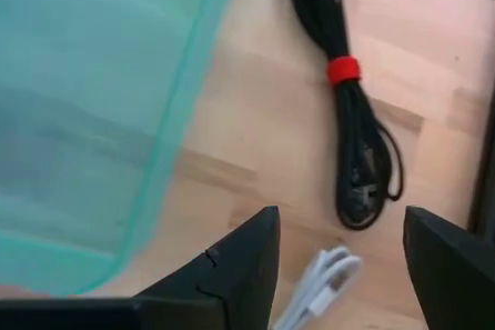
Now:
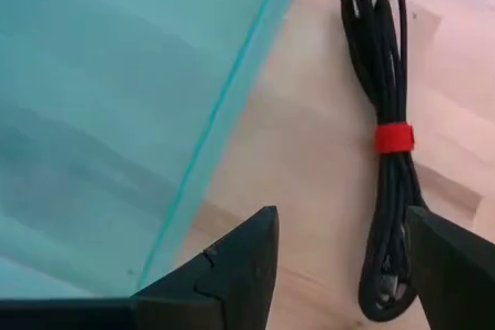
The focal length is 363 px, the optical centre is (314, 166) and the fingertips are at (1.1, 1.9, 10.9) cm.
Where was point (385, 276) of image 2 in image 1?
[356, 189]
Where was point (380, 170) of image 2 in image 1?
[337, 102]
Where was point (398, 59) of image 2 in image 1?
[338, 9]
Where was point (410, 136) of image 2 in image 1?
[357, 67]
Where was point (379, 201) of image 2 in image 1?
[340, 126]
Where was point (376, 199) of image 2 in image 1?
[337, 125]
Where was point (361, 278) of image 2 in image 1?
[336, 197]
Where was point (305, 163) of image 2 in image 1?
[271, 105]
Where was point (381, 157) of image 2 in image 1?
[336, 91]
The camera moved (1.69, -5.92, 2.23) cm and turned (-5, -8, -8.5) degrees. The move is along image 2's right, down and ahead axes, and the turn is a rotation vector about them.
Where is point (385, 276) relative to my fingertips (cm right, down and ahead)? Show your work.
Match in image 1: (356, 189)
Lens distortion: small
With the camera's turn undone = (356, 189) rotated by (5, 8, 8.5) degrees = (407, 167)
Parallax in y = 167 - 276 = -109 px
Pixels from centre = 167 - 166 = 1 px
Depth = (focal length * move down - pixels from centre * move ahead) / parallax = (363 * (-5.92) - 1 * 2.23) / (-109) = (-2148.96 - 2.23) / (-109) = -2151.19 / (-109) = 19.7 cm
Right of the camera = (x - centre x) * depth / focal length = (385 - 314) * 19.7 / 363 = 3.9 cm
Down from the camera = (y - centre y) * depth / focal length = (276 - 166) * 19.7 / 363 = 6.0 cm
Offset = (right, down, depth) - fingertips = (3.9, 6.0, 19.7) - (1.1, 1.9, 10.9) = (2.8, 4.1, 8.8) cm
Between the fingers? no
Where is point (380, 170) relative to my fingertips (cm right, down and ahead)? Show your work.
Match in image 1: (337, 102)
Lens distortion: small
With the camera's turn undone = (337, 102) rotated by (5, 8, 8.5) degrees = (402, 75)
Parallax in y = 75 - 170 = -95 px
Pixels from centre = 75 - 166 = -91 px
Depth = (focal length * move down - pixels from centre * move ahead) / parallax = (363 * (-5.92) - (-91) * 2.23) / (-95) = (-2148.96 - (-202.93)) / (-95) = -1946.03 / (-95) = 20.5 cm
Right of the camera = (x - centre x) * depth / focal length = (380 - 314) * 20.5 / 363 = 3.7 cm
Down from the camera = (y - centre y) * depth / focal length = (170 - 166) * 20.5 / 363 = 0.2 cm
Offset = (right, down, depth) - fingertips = (3.7, 0.2, 20.5) - (1.1, 1.9, 10.9) = (2.6, -1.7, 9.6) cm
Between the fingers? no
